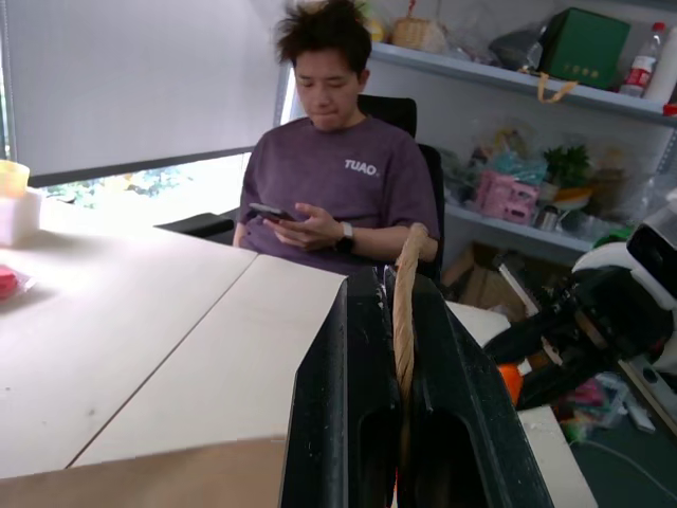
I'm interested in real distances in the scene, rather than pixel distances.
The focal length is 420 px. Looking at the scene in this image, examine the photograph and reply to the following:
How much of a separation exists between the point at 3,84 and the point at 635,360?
1.03 meters

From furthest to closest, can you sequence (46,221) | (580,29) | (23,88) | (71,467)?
(580,29)
(23,88)
(46,221)
(71,467)

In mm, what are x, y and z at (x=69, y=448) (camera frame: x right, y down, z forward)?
(-188, 135, 286)

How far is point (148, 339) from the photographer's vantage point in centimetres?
41.9

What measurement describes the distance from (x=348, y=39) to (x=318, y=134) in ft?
0.68

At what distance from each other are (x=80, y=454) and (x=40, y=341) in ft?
0.49

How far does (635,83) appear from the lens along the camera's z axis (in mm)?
1249

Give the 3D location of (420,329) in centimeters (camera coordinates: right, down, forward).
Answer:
(1.3, 1.2, 6.9)

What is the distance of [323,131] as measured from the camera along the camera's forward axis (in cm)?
94.8

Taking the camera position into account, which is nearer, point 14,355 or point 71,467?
point 71,467

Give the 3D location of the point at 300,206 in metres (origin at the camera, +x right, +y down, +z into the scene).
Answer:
(-0.080, -0.101, 0.880)

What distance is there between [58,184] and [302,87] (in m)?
0.57

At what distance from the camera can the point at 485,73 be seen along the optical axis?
131.6 cm

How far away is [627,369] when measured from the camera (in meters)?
0.19

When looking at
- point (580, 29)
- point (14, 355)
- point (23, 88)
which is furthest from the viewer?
point (580, 29)

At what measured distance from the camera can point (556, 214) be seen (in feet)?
4.82

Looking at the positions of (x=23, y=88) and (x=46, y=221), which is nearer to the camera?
(x=46, y=221)

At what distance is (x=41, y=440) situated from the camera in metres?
0.29

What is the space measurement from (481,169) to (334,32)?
2.945 ft

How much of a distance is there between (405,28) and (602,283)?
1401 millimetres

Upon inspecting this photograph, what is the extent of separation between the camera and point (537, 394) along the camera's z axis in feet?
0.66

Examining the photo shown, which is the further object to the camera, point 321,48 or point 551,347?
point 321,48

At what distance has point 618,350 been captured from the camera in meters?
0.19
